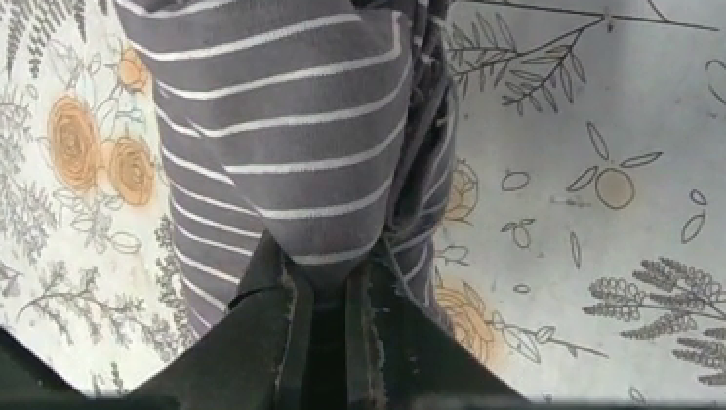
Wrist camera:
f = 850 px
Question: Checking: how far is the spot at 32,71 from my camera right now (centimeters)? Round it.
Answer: About 35 cm.

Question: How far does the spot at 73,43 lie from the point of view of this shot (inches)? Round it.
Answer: About 13 in.

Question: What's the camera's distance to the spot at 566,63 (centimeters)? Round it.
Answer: About 19 cm.

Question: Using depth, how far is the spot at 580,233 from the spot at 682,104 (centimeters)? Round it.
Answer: About 4 cm.

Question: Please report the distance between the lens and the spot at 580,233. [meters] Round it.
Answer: About 0.20 m.

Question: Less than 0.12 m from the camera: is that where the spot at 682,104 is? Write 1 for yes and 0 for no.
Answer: 0

